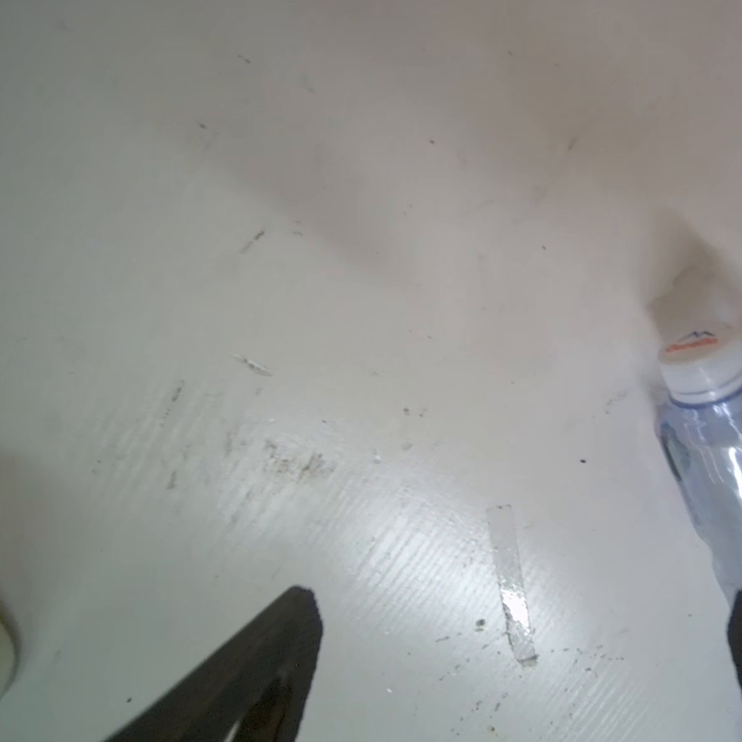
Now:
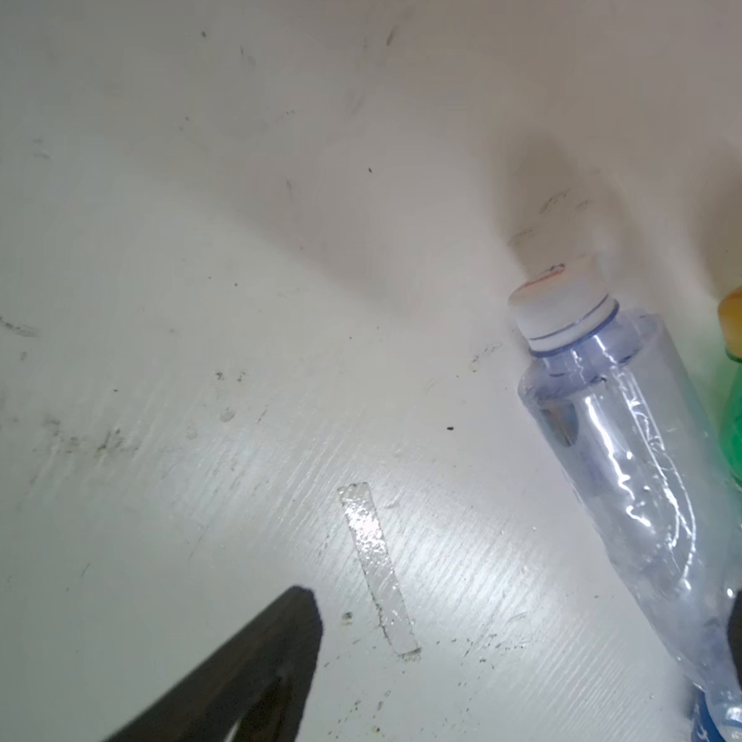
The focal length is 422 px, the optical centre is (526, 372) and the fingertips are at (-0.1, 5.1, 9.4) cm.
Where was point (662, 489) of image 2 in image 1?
out of view
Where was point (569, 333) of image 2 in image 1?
[720, 391]
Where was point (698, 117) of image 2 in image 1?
out of view
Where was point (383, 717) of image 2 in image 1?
[498, 718]
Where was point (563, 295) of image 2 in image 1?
[718, 361]
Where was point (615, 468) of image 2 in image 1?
out of view
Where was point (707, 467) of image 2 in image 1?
out of view
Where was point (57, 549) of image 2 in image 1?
[257, 553]
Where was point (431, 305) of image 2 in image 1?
[580, 357]
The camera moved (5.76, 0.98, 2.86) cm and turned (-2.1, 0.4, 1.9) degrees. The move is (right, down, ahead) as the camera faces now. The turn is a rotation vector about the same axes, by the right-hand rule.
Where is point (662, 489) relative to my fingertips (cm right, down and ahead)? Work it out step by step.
Match in image 1: out of view, so can't triangulate
Depth by eye ≈ 14.1 cm
Right of the camera ≈ 4.5 cm
Down from the camera ≈ 3.7 cm
From the fingertips = (right, down, depth) - fingertips = (4.5, 3.7, 14.1) - (-0.1, 5.1, 9.4) = (4.6, -1.4, 4.7) cm
Between the fingers? no
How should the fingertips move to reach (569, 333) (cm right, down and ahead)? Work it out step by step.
Match in image 1: (720, 391)
Lens distortion: small
With the camera's turn undone = (720, 391) rotated by (2.1, -0.4, -1.9) degrees = (717, 369)
Shift in x = 717 - 569 = 148 px
Pixels from centre = 717 - 526 = 191 px
Depth = (focal length × move right - pixels from centre × move ahead) / shift = (422 × 5.76 - 191 × 2.86) / 148 = (2430.72 - 546.26) / 148 = 1884.46 / 148 = 12.7 cm
Right of the camera = (x - centre x) × depth / focal length = (569 - 526) × 12.7 / 422 = 1.3 cm
Down from the camera = (y - centre y) × depth / focal length = (333 - 372) × 12.7 / 422 = -1.2 cm
From the fingertips = (right, down, depth) - fingertips = (1.3, -1.2, 12.7) - (-0.1, 5.1, 9.4) = (1.4, -6.3, 3.3) cm
Between the fingers? no
